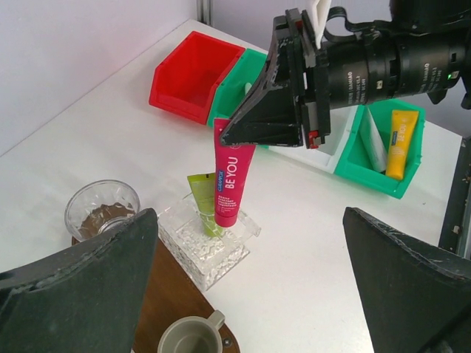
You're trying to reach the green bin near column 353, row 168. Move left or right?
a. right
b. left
a.
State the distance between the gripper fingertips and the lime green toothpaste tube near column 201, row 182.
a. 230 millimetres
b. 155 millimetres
a.
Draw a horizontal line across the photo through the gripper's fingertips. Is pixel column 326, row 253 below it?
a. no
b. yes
b.
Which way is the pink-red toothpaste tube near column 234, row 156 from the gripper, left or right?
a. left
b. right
a.
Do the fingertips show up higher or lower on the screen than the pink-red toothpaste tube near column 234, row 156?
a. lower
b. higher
a.
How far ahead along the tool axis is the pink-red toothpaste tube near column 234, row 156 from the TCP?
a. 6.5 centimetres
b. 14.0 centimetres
b.
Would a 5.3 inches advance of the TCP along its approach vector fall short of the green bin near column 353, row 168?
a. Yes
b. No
a.
